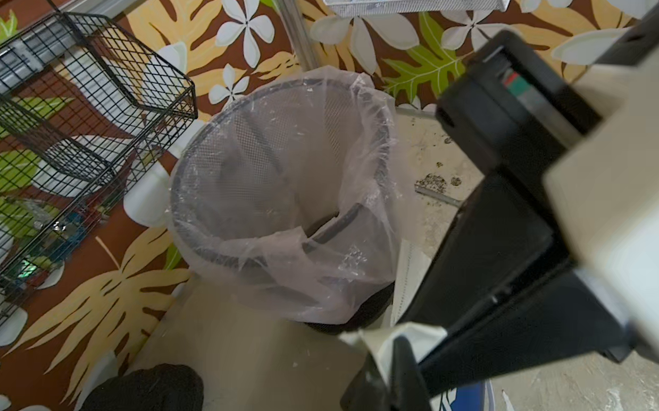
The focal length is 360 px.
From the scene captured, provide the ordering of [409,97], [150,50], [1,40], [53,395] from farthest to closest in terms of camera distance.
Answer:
[409,97], [53,395], [150,50], [1,40]

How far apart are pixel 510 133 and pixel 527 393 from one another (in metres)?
0.46

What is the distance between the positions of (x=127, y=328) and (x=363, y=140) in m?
0.49

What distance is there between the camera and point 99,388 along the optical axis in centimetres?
54.8

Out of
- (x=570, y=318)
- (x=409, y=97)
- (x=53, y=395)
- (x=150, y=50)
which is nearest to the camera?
(x=570, y=318)

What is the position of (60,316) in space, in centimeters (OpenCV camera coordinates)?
(-34.3, 12.9, 55.3)

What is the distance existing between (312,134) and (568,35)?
1.433 ft

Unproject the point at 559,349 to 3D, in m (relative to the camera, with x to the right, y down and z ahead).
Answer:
(0.055, 0.032, 0.083)

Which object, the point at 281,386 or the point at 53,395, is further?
the point at 53,395

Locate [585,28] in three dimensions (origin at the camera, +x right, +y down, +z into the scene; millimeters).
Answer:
(398, -257, 476)

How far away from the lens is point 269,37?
0.74 meters

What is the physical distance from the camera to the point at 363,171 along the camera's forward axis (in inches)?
13.32

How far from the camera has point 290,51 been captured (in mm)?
799

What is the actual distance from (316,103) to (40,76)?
0.31m

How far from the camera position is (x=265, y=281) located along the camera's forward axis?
13.11 inches

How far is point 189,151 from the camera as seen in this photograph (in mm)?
429

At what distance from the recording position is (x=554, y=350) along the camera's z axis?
0.273 ft

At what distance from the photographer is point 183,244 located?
0.36 m

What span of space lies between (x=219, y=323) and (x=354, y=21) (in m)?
0.57

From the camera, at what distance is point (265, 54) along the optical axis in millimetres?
737

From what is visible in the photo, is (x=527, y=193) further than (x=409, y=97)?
No
